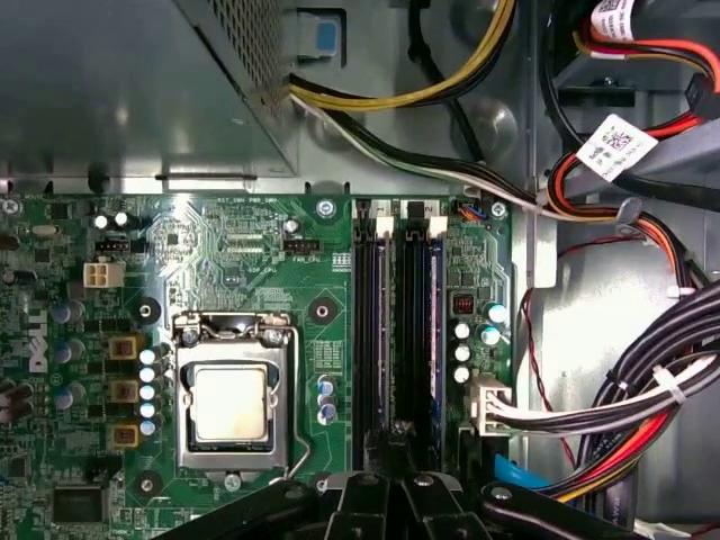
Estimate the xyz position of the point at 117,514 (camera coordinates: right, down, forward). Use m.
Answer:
(-0.104, 0.103, 0.191)

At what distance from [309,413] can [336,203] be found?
0.09m

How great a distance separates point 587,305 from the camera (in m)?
0.20

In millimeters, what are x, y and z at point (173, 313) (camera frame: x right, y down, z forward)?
(-79, 16, 189)

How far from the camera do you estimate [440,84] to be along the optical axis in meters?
0.15

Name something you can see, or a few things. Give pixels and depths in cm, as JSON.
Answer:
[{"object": "processor", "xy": [227, 406], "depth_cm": 18.4}]

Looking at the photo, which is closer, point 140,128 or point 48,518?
point 140,128

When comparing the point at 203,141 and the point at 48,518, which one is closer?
the point at 203,141

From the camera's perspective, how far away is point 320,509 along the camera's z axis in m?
0.10

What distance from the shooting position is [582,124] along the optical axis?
194 millimetres

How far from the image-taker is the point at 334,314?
0.622 feet

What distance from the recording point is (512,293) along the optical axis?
7.77 inches

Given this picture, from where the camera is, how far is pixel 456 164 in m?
0.19

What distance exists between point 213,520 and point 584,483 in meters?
0.12

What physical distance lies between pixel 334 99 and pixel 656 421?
15.4 centimetres

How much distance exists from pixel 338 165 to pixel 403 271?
0.06 m

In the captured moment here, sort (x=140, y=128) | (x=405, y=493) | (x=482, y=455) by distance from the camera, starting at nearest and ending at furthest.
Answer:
(x=405, y=493)
(x=140, y=128)
(x=482, y=455)

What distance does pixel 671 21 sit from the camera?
0.14 m
